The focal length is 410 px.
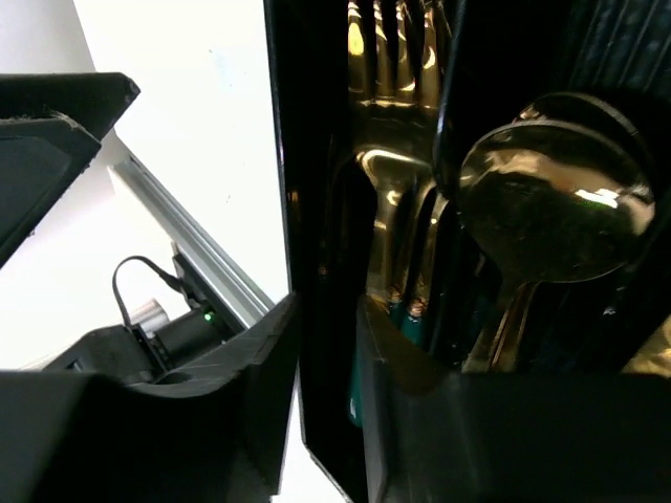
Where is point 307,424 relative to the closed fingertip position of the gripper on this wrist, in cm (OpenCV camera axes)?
(-1.3, 7.1, 6.1)

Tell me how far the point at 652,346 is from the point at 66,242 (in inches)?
26.93

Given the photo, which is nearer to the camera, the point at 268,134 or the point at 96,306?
the point at 268,134

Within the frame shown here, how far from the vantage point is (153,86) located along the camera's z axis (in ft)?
1.055

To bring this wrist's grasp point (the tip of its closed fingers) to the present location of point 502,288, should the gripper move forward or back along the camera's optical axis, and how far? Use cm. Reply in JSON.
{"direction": "back", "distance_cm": 3.3}

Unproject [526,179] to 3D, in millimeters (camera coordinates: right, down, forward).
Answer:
(37, -14, 84)

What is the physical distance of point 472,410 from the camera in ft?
0.136

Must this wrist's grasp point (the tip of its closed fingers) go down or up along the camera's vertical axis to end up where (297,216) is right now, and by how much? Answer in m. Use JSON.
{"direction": "up", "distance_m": 0.029}

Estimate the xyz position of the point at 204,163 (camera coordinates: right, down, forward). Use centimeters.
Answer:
(-10.3, -6.3, 30.4)

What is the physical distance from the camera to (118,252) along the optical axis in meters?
0.651

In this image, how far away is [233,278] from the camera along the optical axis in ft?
1.225

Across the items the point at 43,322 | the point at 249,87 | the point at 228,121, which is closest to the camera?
the point at 249,87

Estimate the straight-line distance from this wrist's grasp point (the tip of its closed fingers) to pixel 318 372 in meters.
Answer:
0.054

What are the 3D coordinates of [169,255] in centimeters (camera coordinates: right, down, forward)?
(-21.9, 0.8, 51.1)

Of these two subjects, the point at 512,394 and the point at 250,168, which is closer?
the point at 512,394

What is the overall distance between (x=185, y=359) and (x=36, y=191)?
90 mm

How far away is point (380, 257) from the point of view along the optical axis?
152mm

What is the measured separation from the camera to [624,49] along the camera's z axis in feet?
0.263

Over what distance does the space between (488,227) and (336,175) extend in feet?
0.172

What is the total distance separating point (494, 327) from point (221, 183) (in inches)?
9.01

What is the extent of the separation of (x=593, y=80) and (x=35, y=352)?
2.692ft

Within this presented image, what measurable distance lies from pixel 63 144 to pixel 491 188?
127 mm

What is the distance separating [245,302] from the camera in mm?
369

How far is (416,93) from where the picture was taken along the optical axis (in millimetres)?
111

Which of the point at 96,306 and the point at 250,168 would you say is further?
the point at 96,306

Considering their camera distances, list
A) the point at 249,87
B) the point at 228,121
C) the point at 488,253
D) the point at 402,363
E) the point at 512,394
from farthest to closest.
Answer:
the point at 228,121 → the point at 249,87 → the point at 488,253 → the point at 402,363 → the point at 512,394

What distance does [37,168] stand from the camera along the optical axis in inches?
4.99
